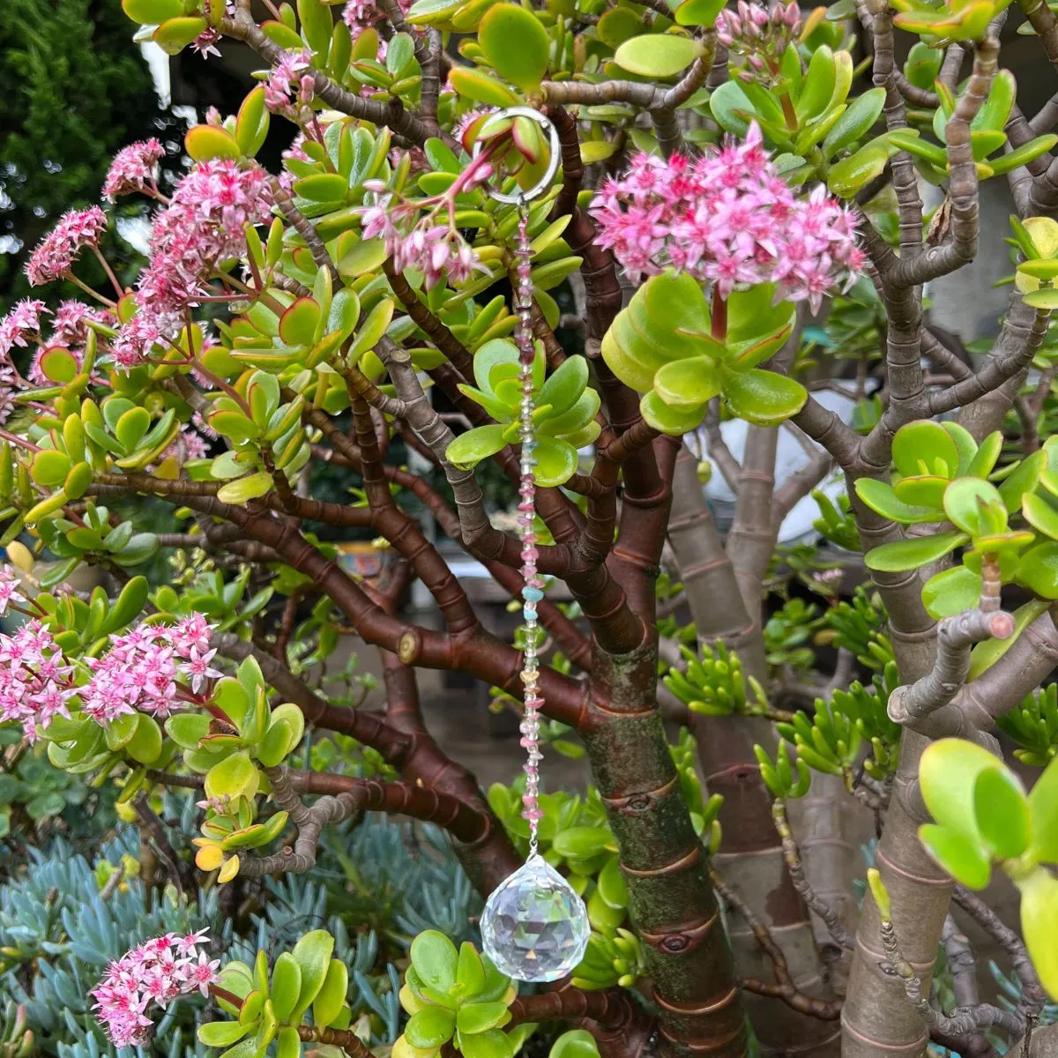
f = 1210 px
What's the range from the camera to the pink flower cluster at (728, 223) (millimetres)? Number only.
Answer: 313
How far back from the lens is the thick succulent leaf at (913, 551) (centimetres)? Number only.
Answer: 36.8
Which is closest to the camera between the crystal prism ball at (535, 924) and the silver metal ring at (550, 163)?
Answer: silver metal ring
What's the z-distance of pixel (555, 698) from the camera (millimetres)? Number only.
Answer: 535
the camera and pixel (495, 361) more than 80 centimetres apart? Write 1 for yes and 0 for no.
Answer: 0
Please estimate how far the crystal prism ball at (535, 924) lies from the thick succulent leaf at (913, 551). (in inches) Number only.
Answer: 7.0
